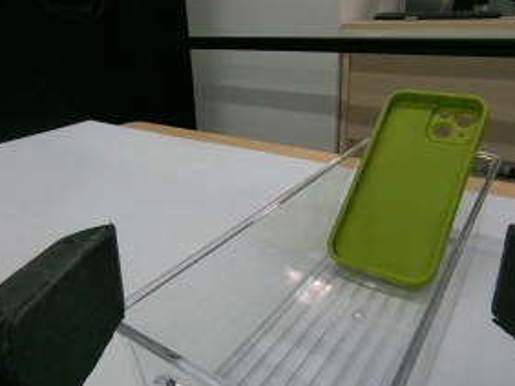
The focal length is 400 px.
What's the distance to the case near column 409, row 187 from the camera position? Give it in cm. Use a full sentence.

From where the picture was taken, the case near column 409, row 187 is about 28.6 cm away.

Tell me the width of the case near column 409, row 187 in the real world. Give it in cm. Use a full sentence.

A grasp on the case near column 409, row 187 requires a jaw opening of about 7.4 cm.

